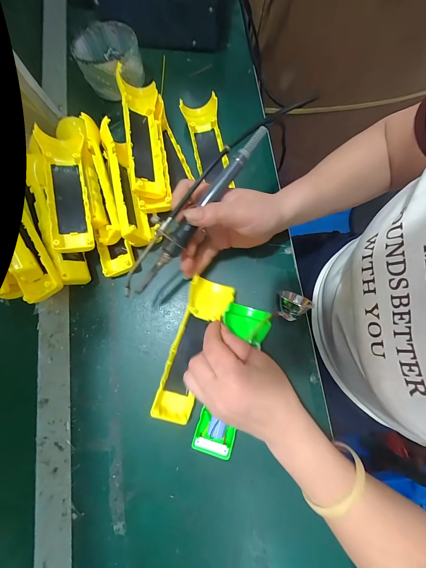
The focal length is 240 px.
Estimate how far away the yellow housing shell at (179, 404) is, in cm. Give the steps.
Edges: (216, 282), (171, 423)
Physical size: about 17.2 cm
Size in the image = sqrt((216 - 171)^2 + (423 - 282)^2) = 148 px
Depth = focal length * physical size / size in the image = 240 * 17.2 / 148 = 27.9 cm
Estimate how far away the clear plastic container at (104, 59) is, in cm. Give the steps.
Edges: (81, 30), (120, 100)
Physical size: about 12.1 cm
Size in the image = sqrt((120 - 81)^2 + (100 - 30)^2) = 80 px
Depth = focal length * physical size / size in the image = 240 * 12.1 / 80 = 36.3 cm
